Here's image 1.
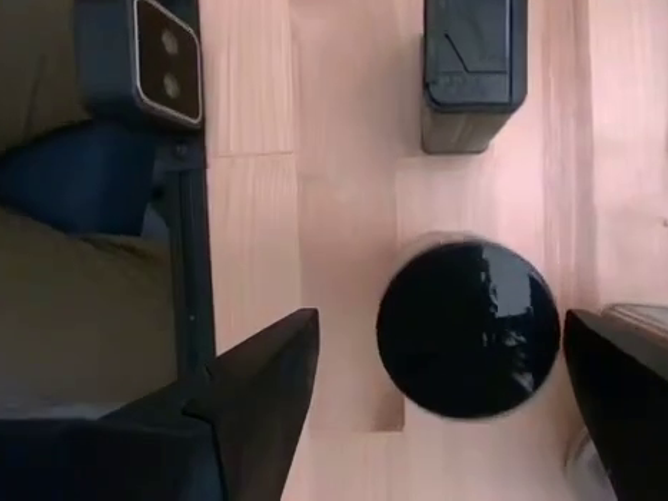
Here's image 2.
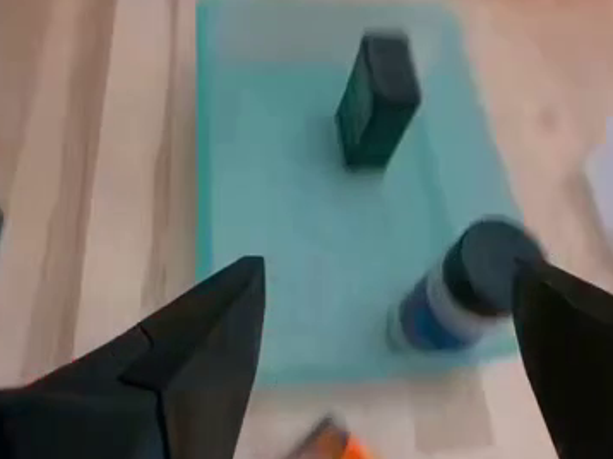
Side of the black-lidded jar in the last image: right.
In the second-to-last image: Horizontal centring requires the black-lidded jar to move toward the left.
